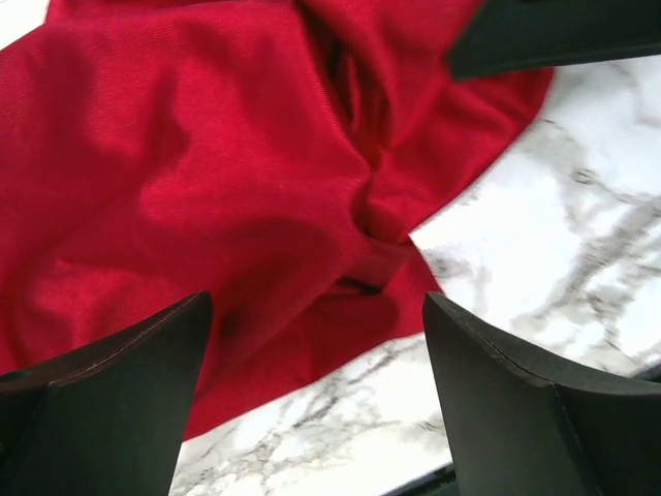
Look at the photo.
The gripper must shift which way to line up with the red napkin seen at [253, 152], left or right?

left

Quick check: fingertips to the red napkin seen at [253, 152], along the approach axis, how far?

0.064 meters

